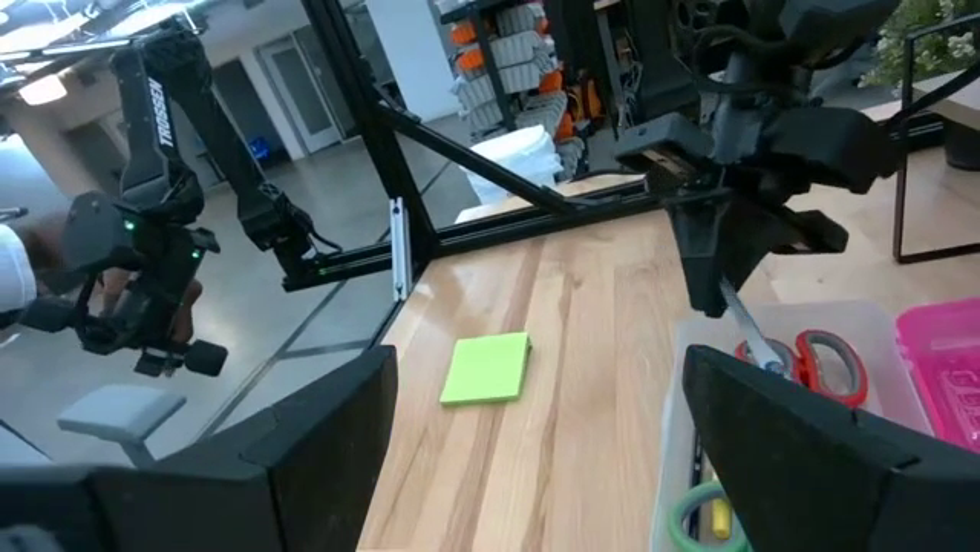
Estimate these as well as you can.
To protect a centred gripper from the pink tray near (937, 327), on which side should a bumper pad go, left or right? right
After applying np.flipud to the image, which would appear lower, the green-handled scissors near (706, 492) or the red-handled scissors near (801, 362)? the red-handled scissors
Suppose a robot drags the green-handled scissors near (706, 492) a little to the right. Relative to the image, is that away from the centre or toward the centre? away from the centre
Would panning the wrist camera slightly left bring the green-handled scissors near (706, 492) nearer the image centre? no
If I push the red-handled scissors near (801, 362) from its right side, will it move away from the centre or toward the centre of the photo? toward the centre
